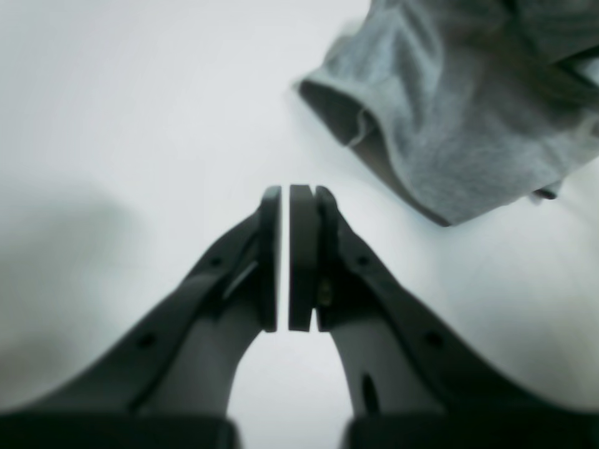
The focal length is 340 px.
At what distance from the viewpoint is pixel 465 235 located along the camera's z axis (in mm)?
260

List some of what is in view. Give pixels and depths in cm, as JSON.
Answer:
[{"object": "T-shirt", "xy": [470, 125], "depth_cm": 28.4}]

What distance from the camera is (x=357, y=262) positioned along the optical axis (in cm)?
8.7

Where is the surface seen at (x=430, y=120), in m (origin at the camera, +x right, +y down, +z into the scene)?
(0.104, -0.083, 0.270)

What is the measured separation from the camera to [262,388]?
0.630 ft

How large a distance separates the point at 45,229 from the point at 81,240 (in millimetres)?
19

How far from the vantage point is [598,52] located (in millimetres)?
309

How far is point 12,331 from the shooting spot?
6.58 inches

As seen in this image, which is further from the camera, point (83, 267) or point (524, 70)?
point (524, 70)

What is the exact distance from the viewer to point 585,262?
289 millimetres

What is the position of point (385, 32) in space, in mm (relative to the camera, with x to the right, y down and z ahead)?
(68, -151, 269)

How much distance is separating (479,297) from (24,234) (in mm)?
292

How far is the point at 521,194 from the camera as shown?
0.900 ft

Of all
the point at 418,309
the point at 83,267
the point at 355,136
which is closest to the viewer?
the point at 418,309

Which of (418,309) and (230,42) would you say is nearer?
(418,309)

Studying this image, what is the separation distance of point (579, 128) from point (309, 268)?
1.155 ft

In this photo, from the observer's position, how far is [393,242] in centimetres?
24.1

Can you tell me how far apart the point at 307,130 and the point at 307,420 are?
0.187 m
